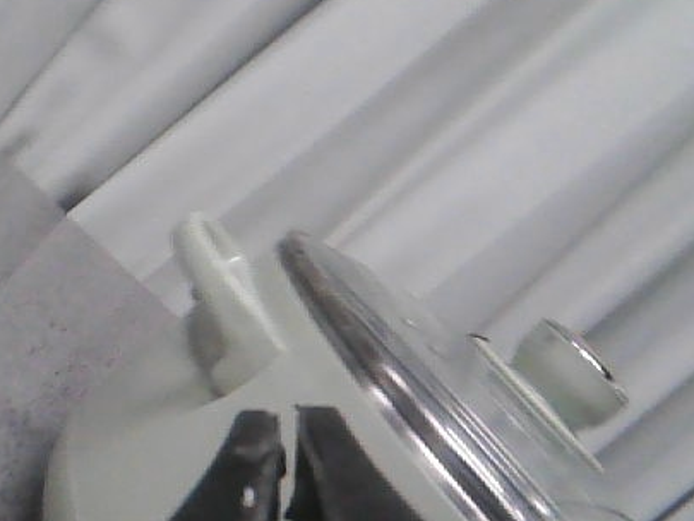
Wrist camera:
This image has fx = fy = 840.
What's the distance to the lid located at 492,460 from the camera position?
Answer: I'd say 24.3cm.
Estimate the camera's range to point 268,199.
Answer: Roughly 66.8cm from the viewpoint.
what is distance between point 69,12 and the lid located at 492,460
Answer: Just about 49.4cm.
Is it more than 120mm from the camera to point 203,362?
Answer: Yep
